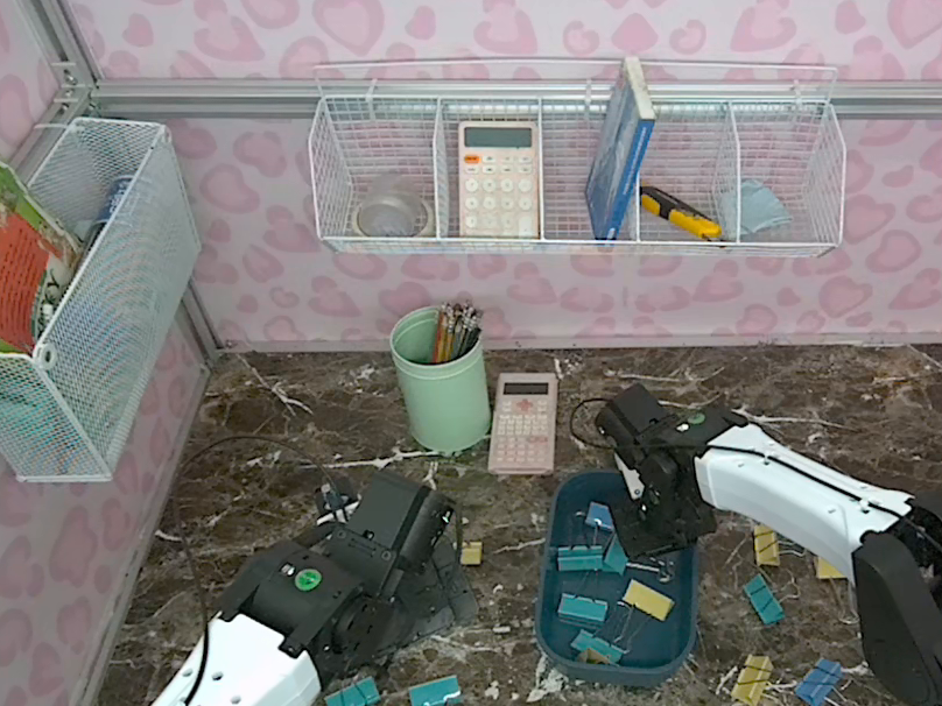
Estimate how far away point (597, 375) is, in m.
1.203
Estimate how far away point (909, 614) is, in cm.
56.7
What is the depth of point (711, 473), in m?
0.711
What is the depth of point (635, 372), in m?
1.204
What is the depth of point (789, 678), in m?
0.920
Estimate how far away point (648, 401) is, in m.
0.833
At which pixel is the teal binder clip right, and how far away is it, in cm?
(770, 607), 95.9 cm
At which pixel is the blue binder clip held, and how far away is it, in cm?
(814, 686), 89.7 cm
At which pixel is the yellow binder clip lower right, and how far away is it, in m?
(757, 669), 0.914 m
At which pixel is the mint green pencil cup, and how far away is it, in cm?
(444, 404), 109.7 cm
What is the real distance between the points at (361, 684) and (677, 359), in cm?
59.9
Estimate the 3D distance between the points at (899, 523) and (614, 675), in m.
0.414
